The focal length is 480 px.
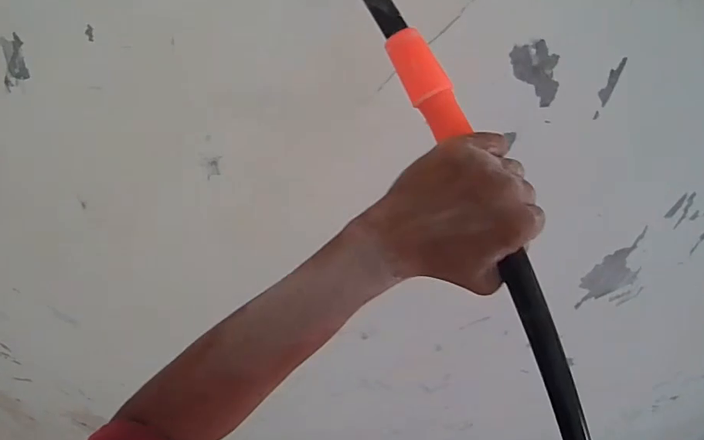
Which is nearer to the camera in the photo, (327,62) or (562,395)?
(562,395)

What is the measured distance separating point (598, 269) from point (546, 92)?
0.31 meters

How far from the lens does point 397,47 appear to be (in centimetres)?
30.6

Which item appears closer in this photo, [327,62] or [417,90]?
[417,90]

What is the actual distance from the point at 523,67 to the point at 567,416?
0.31 metres

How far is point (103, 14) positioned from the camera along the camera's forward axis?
0.39 metres

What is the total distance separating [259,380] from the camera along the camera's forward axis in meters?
0.33

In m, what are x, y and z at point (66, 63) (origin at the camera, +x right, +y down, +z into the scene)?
(-0.303, -0.163, 0.422)

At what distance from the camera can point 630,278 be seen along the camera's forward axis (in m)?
0.63

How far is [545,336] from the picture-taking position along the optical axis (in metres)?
0.31

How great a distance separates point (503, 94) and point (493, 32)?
0.07 m

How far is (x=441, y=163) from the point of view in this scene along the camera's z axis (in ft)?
0.94

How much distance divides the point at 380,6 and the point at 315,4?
9.9 centimetres

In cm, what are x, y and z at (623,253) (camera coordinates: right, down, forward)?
(38.8, 6.0, 59.8)

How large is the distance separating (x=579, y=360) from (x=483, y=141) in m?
0.66

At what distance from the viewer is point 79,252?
61.2 cm

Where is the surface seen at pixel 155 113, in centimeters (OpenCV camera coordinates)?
(-20.7, -11.1, 46.4)

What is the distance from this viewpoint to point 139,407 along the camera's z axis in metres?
0.33

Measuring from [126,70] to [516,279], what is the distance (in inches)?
16.11

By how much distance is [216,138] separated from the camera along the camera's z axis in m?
0.48
